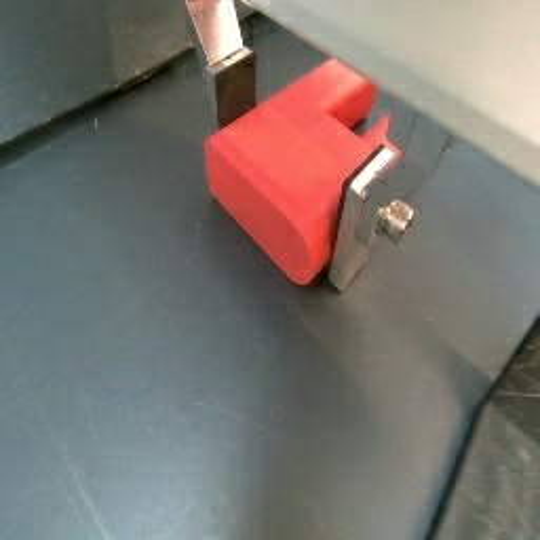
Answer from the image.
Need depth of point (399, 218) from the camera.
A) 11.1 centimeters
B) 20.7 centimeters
A
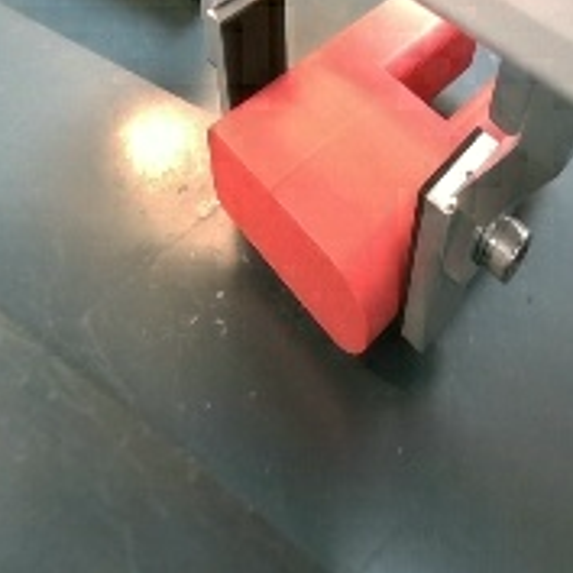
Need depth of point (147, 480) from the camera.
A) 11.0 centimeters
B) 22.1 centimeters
A
